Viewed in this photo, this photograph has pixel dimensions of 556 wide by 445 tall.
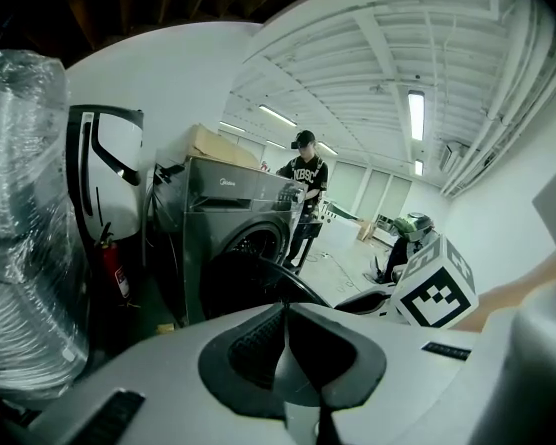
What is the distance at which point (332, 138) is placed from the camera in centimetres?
440.7

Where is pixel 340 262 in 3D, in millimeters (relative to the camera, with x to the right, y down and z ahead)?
(1145, 729, 2576)

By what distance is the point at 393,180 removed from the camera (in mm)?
4672

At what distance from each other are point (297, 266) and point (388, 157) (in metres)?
4.690

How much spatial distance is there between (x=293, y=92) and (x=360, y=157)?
11.986 ft

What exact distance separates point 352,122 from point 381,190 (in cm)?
304.5

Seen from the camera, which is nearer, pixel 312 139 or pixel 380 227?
pixel 312 139

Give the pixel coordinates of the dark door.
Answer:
[253,281]

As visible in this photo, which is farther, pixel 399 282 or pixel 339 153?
pixel 339 153

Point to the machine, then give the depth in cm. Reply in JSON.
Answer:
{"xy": [233, 191], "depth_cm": 41.0}

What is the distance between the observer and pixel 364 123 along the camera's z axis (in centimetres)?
278.7

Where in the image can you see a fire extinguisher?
[115,271]

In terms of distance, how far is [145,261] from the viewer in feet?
2.311

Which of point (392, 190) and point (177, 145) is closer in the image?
point (177, 145)

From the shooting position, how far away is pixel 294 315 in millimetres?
90

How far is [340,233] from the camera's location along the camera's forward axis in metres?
3.304

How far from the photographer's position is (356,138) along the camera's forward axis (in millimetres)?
3822

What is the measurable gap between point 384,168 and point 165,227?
6.483 m

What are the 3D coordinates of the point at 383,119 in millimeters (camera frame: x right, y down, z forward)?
(2022, -2041, 2258)

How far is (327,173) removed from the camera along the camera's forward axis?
1.511 m
